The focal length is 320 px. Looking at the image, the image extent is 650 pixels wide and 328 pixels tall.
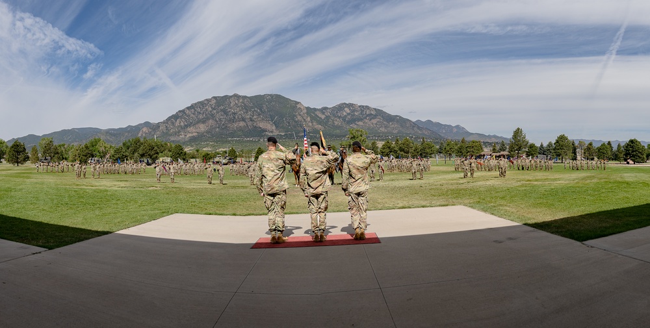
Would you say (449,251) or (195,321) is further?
(449,251)

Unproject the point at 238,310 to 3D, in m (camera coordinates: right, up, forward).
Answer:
(-1.01, -1.73, 3.82)

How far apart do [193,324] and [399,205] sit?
9916mm

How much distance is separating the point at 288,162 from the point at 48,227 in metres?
6.66

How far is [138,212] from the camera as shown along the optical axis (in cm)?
1122

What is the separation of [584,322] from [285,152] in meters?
5.68

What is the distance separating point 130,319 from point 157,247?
3.29m

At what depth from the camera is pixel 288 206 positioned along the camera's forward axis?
1327 cm

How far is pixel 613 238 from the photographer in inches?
248

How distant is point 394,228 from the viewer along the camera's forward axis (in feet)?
26.3

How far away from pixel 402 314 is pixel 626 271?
344 centimetres

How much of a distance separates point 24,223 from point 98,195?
7.99 m

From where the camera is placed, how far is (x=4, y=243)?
6.46m

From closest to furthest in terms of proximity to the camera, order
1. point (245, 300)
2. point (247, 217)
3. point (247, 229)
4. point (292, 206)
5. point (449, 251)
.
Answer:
point (245, 300) < point (449, 251) < point (247, 229) < point (247, 217) < point (292, 206)

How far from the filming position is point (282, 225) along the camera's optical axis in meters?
7.00

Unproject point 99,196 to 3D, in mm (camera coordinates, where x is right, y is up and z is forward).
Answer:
(-10867, -1568, 15680)

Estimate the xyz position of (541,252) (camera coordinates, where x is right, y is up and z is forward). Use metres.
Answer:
(3.78, -1.55, 5.69)

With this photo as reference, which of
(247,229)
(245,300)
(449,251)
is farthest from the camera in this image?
(247,229)

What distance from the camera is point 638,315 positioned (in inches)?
133

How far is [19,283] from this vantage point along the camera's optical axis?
14.6ft

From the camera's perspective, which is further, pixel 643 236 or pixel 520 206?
pixel 520 206

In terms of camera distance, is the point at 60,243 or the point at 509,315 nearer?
the point at 509,315

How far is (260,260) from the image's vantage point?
5.73 m
